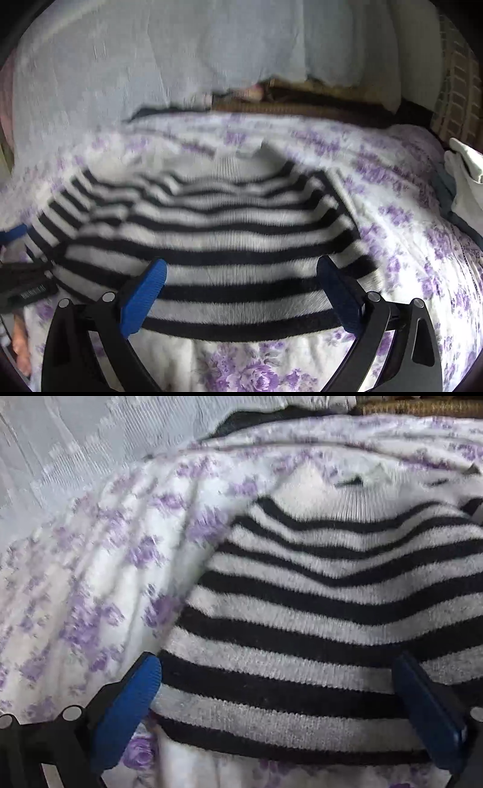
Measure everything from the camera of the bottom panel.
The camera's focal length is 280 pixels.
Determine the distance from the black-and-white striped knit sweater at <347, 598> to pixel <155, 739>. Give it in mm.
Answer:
About 133 millimeters
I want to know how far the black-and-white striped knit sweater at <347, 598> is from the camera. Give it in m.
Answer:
About 0.149 meters
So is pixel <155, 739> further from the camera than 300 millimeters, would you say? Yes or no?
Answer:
No
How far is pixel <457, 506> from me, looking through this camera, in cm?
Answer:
About 15.7 centimeters
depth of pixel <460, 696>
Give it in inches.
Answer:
About 3.3 inches
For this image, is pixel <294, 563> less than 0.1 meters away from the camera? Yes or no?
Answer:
No
